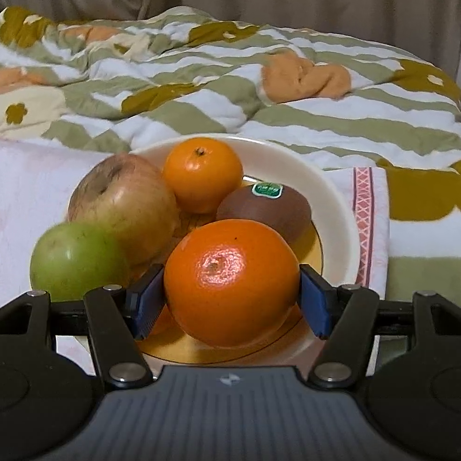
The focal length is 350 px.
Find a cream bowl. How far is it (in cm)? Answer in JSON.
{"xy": [336, 199], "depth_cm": 22.9}
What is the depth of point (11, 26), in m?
0.989
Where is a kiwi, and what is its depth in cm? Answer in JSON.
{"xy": [263, 211], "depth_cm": 21.0}
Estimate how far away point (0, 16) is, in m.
0.997
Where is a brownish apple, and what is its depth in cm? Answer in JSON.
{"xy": [122, 204], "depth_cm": 19.1}
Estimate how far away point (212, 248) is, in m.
0.121
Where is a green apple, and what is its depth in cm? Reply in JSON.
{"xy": [78, 260], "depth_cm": 14.9}
